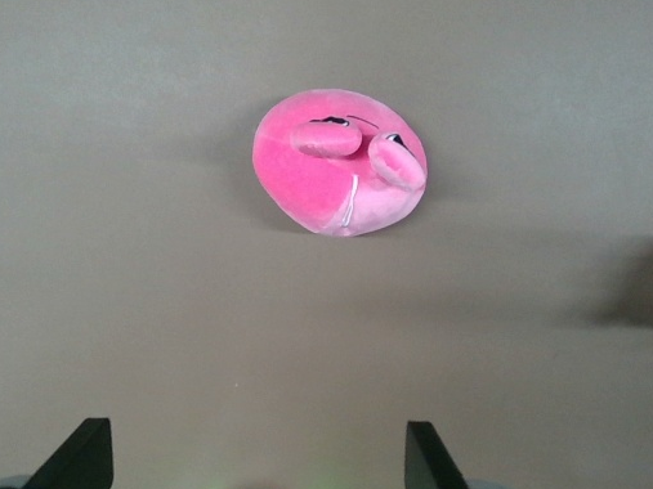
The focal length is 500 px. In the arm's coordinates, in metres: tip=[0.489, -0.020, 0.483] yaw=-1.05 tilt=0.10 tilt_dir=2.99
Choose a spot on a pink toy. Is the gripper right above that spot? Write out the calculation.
Pink toy: at (340, 161)
Going straight down, the gripper lands at: (306, 251)
Offset right in the image: about 0.038 m
Offset up in the image: about 0.106 m
Image right, in the arm's axes = (cos(yaw), sin(yaw)) = (cos(-1.05), sin(-1.05)) = (0.498, -0.867)
Image up, in the arm's axes = (-sin(yaw), cos(yaw)) = (0.867, 0.498)
Move = offset right * image right + offset up * image up = 0.038 * (0.498, -0.867) + 0.106 * (0.867, 0.498) = (0.111, 0.020) m
New position = tip + move = (0.489, -0.020) + (0.111, 0.020) = (0.600, 0.000) m
Distance to move = sqrt(0.111^2 + 0.020^2) = 0.113 m
Lined up (within 0.02 m)? 0.113 >= 0.02, so no
